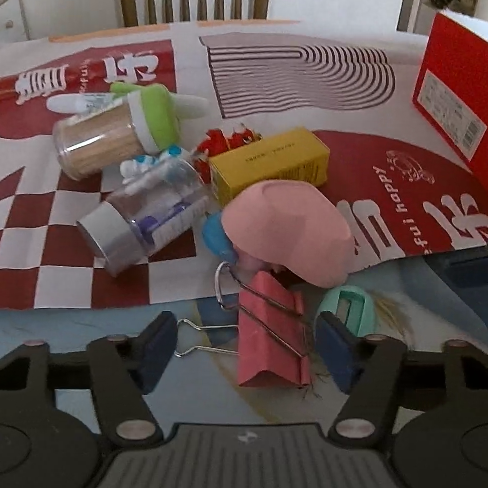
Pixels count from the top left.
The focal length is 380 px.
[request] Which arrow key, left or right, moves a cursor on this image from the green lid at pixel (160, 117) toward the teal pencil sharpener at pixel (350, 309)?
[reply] right
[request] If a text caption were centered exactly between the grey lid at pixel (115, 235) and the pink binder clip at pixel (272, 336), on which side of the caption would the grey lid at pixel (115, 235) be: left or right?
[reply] left
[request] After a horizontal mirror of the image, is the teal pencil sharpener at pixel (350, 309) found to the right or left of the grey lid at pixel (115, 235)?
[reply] left
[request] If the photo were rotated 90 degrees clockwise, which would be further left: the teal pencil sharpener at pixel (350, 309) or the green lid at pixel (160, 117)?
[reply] the teal pencil sharpener
